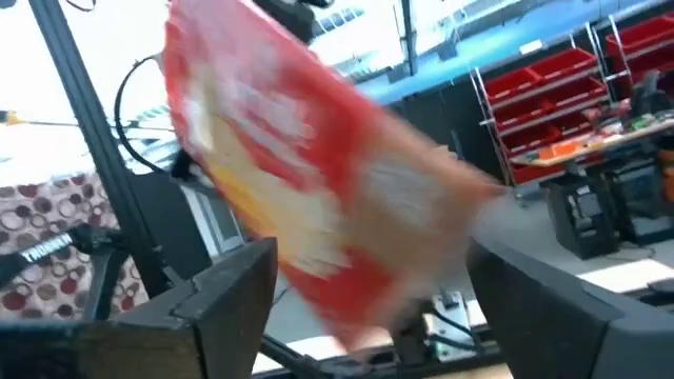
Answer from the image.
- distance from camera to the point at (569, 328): 7 cm.
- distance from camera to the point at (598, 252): 221 cm.
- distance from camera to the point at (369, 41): 419 cm.
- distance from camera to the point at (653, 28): 312 cm.
